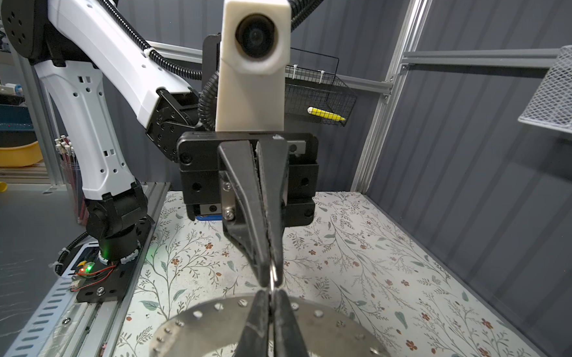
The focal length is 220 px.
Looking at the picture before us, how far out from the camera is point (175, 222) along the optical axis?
54.5cm

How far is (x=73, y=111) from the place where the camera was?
30.2cm

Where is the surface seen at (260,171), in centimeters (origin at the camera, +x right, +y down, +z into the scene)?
(-1.5, -0.4, 12.6)

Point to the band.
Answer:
(326, 327)

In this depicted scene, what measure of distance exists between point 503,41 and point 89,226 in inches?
35.85

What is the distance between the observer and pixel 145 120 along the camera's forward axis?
247 mm

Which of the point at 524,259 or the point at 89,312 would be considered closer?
the point at 89,312

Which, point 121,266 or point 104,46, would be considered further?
point 121,266

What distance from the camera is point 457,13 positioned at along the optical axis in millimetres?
603

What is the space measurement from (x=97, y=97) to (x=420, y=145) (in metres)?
0.80

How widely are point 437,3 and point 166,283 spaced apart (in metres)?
0.96

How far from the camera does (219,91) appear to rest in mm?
140

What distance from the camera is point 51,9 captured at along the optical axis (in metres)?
0.25

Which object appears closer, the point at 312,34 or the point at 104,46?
the point at 104,46

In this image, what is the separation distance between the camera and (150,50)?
0.26m

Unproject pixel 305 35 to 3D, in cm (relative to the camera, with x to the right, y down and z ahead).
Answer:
(5.5, -39.3, 64.3)

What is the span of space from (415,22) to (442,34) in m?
0.11

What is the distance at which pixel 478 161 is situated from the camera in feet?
1.82
